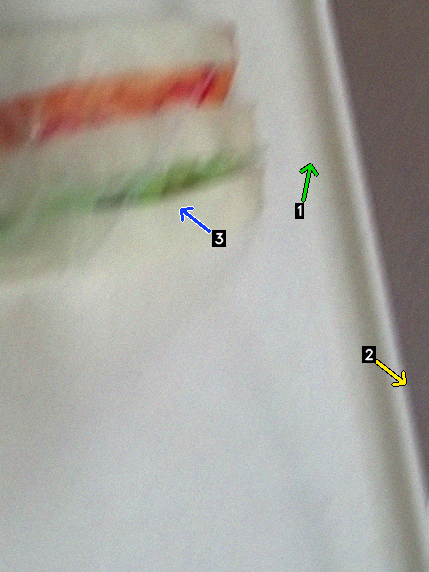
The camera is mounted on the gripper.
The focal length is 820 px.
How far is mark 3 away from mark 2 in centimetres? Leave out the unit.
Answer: 7.0
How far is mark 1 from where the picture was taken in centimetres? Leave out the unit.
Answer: 20.3
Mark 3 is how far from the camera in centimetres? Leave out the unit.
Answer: 17.8
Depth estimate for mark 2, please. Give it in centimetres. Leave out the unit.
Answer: 20.5
